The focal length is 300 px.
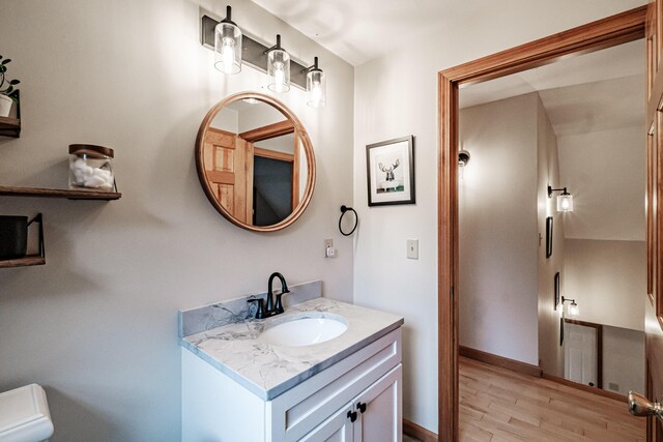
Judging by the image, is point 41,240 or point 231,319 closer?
point 41,240

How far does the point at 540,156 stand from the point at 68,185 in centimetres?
336

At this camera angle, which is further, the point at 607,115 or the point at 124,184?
the point at 607,115

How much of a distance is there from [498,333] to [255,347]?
258 centimetres

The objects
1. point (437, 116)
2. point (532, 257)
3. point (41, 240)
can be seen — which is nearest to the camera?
point (41, 240)

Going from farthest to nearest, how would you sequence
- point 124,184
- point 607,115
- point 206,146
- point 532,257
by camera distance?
point 607,115 → point 532,257 → point 206,146 → point 124,184

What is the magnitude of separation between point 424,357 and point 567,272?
4.12 metres

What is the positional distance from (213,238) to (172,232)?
0.59 ft

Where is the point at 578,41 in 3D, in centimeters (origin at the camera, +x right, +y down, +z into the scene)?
(106, -77, 129)

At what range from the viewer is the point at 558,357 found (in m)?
3.83

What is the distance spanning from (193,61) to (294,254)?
104cm

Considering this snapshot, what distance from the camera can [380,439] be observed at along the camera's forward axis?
1331 mm

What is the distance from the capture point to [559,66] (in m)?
2.20

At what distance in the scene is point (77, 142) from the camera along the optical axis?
99 centimetres

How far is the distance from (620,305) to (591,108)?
2811 mm

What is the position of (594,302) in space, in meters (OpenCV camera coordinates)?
(3.78, 1.18, 4.31)

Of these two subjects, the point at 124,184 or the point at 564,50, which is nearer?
the point at 124,184

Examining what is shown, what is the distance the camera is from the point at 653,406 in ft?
2.18

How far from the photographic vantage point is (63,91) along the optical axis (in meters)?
0.97

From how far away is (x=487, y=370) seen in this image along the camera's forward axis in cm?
273

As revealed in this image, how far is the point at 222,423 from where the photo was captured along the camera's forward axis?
3.35 ft

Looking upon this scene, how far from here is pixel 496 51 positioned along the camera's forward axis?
59.3 inches

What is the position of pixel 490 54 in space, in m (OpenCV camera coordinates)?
(0.81, -0.85, 1.52)
